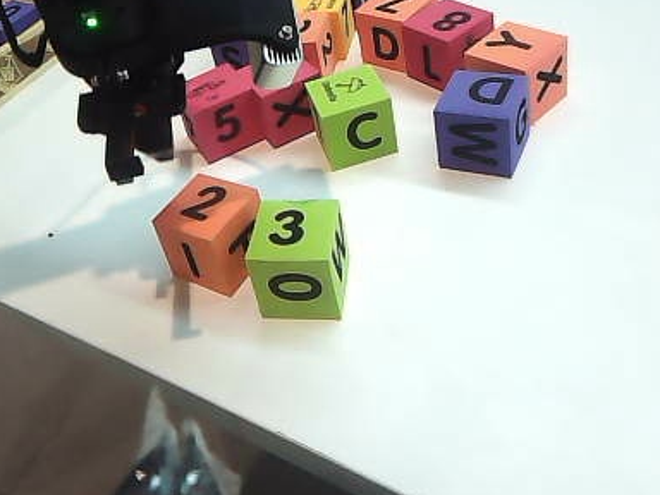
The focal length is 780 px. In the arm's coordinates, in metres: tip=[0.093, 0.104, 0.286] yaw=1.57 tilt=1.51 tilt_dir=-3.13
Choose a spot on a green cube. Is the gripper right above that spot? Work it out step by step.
Green cube: at (298, 260)
Spot straight below the gripper: below the image
Error right in the image ≈ -0.019 m
Error up in the image ≈ 0.265 m
Image right, in the arm's axes = (cos(yaw), sin(yaw)) = (cos(1.57), sin(1.57)) = (0.001, 1.000)
Image up, in the arm's axes = (-sin(yaw), cos(yaw)) = (-1.000, 0.001)
Move = error right × image right + error up × image up = -0.019 × (0.001, 1.000) + 0.265 × (-1.000, 0.001) = (-0.265, -0.019) m
New position = tip + move = (0.093, 0.104) + (-0.265, -0.019) = (-0.172, 0.085) m
Distance to move = √((-0.265)² + (-0.019)²) = 0.266 m
Lined up (within 0.02 m)? 0.266 ≥ 0.02, so no
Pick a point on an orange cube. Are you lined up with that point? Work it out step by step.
Orange cube: at (205, 231)
Spot straight below the gripper: below the image
Error right in the image ≈ -0.075 m
Error up in the image ≈ 0.301 m
Image right, in the arm's axes = (cos(yaw), sin(yaw)) = (cos(1.57), sin(1.57)) = (0.001, 1.000)
Image up, in the arm's axes = (-sin(yaw), cos(yaw)) = (-1.000, 0.001)
Move = error right × image right + error up × image up = -0.075 × (0.001, 1.000) + 0.301 × (-1.000, 0.001) = (-0.301, -0.075) m
New position = tip + move = (0.093, 0.104) + (-0.301, -0.075) = (-0.208, 0.029) m
Distance to move = √((-0.301)² + (-0.075)²) = 0.310 m
Lined up (within 0.02 m)? 0.310 ≥ 0.02, so no
